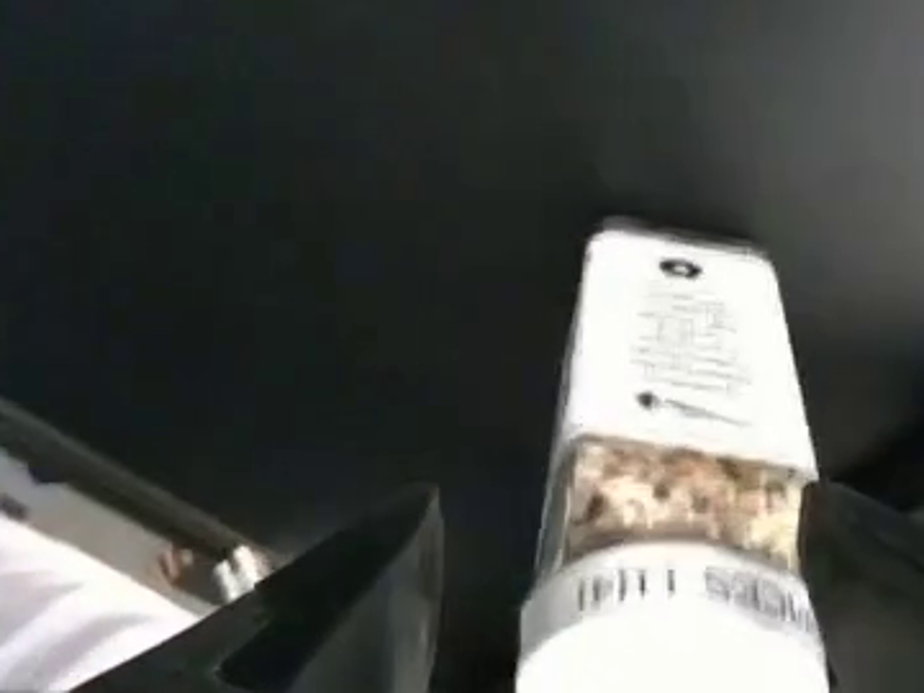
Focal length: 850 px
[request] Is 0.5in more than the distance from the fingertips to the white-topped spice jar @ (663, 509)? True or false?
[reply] False
